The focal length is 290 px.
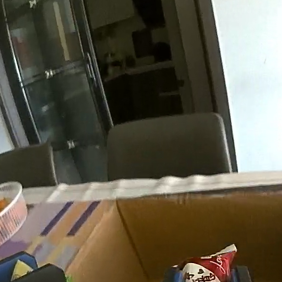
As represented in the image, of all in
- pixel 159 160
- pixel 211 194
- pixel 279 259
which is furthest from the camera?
pixel 159 160

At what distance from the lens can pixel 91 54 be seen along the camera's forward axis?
64.96 inches

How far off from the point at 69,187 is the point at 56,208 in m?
0.11

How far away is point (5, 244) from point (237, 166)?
1160mm

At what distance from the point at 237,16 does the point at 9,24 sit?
1525 mm

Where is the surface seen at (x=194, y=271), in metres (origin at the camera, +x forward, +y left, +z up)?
(0.105, -0.020, -0.051)

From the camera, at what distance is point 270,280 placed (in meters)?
0.31

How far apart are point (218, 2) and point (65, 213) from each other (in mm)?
1059

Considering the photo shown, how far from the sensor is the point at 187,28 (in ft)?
4.76

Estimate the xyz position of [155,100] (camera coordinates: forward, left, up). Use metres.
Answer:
(3.588, -0.166, 0.493)

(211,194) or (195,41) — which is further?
(195,41)

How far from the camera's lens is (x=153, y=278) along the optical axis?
1.287 feet

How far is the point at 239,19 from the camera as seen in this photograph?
45.98 inches

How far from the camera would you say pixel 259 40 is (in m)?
1.17

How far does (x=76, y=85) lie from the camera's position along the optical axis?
5.923 feet

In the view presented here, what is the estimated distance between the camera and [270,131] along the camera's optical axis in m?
1.30

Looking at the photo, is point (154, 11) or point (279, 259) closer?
point (279, 259)
